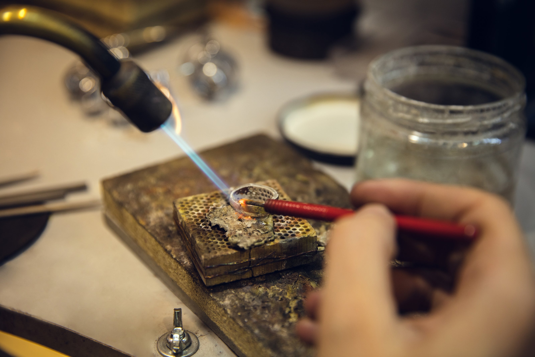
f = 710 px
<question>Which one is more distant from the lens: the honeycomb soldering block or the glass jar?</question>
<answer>glass jar</answer>
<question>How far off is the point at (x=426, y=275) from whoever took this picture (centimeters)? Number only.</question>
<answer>30.6</answer>
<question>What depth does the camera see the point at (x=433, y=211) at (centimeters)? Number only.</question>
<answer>30.4</answer>
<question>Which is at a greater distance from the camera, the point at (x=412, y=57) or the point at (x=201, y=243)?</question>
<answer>point at (x=412, y=57)</answer>
